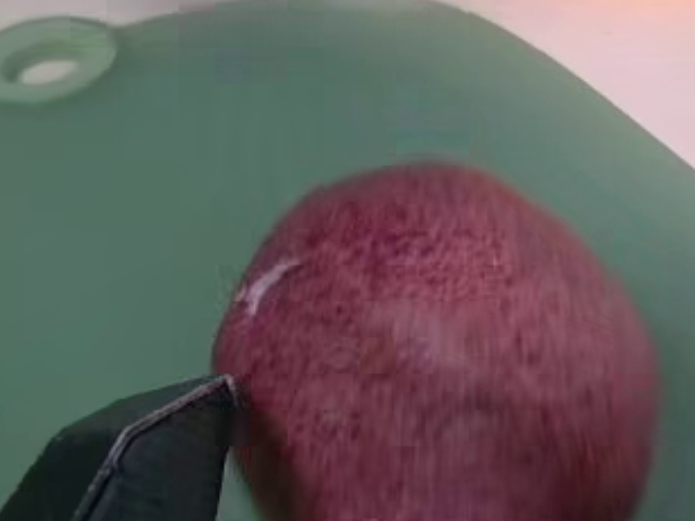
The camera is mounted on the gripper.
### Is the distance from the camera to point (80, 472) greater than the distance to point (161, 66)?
No

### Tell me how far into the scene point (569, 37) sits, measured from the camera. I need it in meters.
0.231

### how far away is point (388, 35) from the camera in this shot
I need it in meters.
0.233

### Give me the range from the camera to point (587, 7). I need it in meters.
0.240

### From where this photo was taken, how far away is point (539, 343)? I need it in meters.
0.097

